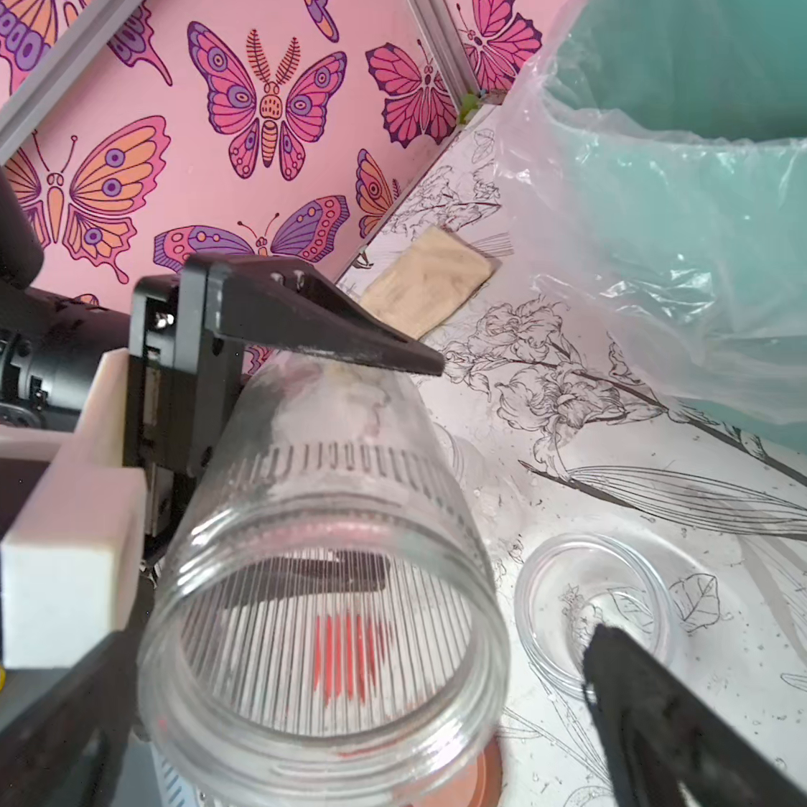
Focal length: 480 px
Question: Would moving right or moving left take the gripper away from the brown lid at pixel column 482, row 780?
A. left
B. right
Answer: A

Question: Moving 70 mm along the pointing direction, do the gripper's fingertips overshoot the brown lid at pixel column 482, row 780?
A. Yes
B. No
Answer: B

